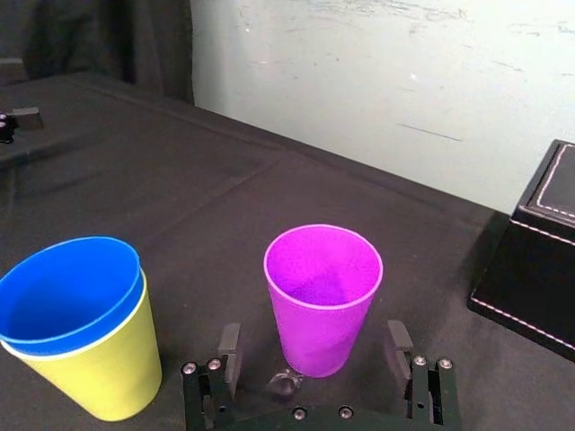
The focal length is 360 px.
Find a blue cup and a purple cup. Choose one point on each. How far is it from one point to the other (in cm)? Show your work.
Blue cup: pixel (68, 294), depth ≈ 19.2 cm
Purple cup: pixel (322, 268), depth ≈ 23.0 cm
Gap in the image plane ≈ 14.2 cm
Depth gap = 23.0 - 19.2 = 3.8 cm
Straight-line distance = sqrt(gap in the image plane^2 + depth gap^2) = sqrt(14.2^2 + 3.8^2) = 14.7 cm
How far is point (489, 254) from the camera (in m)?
0.315
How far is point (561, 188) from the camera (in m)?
0.224
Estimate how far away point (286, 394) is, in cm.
21.5
